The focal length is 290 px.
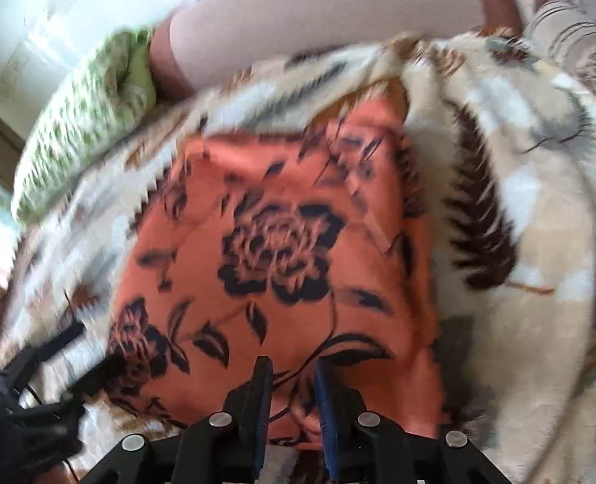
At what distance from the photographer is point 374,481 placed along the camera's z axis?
48 millimetres

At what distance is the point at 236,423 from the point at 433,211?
195 millimetres

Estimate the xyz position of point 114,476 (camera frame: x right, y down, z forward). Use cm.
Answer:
(-4.6, 5.6, 4.2)

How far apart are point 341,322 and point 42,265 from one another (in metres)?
0.62

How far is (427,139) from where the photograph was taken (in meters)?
0.24

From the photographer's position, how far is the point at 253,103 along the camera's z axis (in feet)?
1.29

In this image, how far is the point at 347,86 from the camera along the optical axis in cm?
33.3

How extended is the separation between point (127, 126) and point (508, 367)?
0.67 meters

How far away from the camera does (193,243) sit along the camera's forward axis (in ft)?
0.64

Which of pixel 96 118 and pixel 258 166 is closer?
pixel 258 166

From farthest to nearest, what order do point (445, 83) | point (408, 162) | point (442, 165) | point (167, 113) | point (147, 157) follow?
point (167, 113) → point (147, 157) → point (445, 83) → point (442, 165) → point (408, 162)

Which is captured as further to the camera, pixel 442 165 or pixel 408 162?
pixel 442 165

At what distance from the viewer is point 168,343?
15.3cm

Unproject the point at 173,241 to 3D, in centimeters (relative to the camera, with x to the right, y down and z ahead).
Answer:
(-9.3, -0.2, 20.2)

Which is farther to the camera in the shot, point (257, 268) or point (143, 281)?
point (143, 281)

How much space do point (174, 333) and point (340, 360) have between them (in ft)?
0.33

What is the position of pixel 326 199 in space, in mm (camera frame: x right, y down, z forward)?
(17, -25, 167)

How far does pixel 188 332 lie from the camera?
15.4cm

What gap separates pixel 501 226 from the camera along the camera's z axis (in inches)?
6.46

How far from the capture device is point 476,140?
21.8cm

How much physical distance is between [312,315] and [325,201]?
0.07 m

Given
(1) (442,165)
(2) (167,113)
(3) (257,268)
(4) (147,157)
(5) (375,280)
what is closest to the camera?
(5) (375,280)

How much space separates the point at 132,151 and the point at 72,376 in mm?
418
